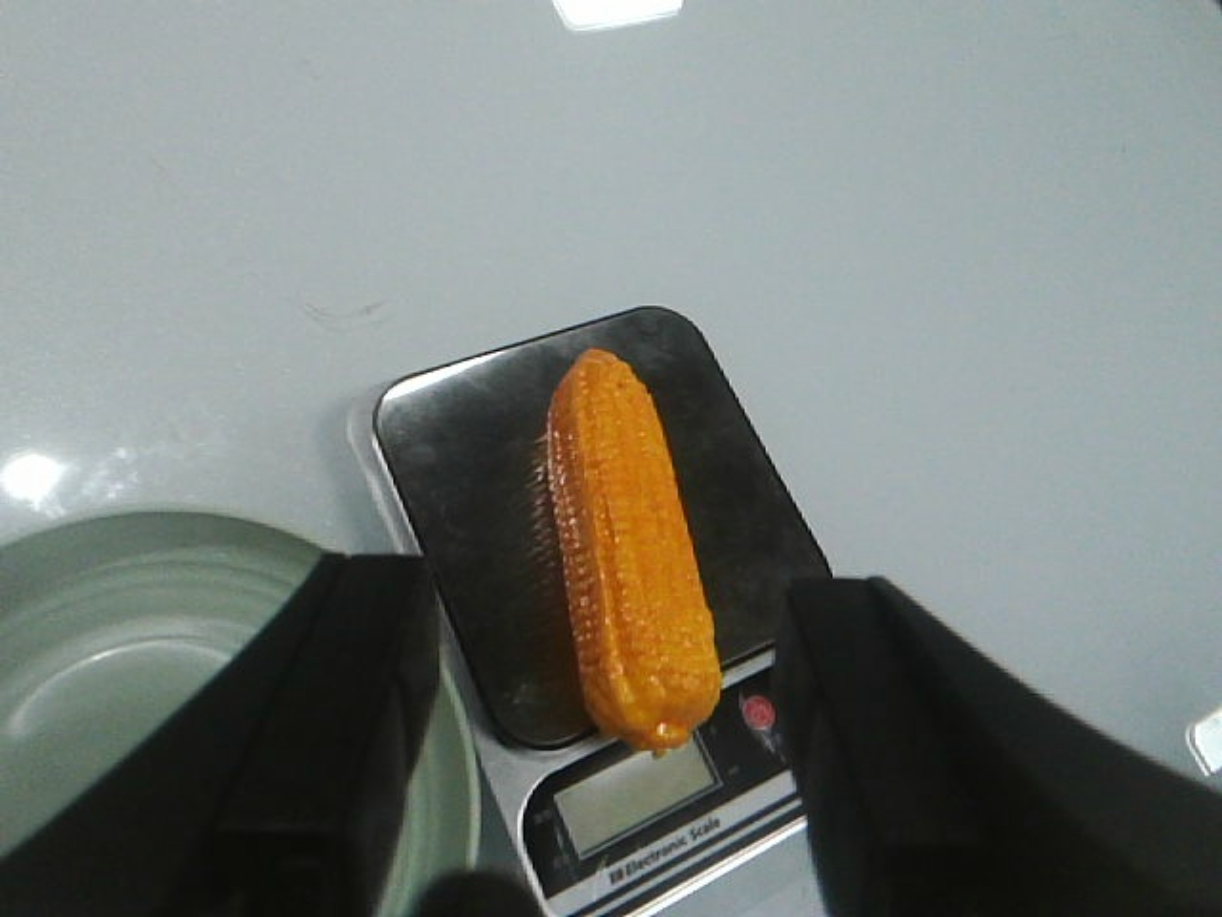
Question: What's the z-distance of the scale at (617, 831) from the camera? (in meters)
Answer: It's 0.301 meters away.

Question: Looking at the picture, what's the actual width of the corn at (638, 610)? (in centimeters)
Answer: Somewhere near 4.1 centimeters.

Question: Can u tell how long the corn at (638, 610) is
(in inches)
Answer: Around 5.2 inches, longest side.

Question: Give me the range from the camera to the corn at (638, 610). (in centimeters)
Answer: Its depth is about 27.7 centimeters.

